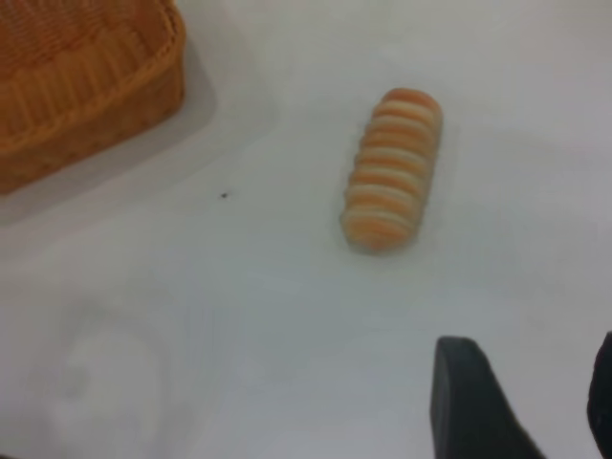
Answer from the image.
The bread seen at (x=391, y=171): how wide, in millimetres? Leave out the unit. 64
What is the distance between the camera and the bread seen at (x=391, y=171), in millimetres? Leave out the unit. 453
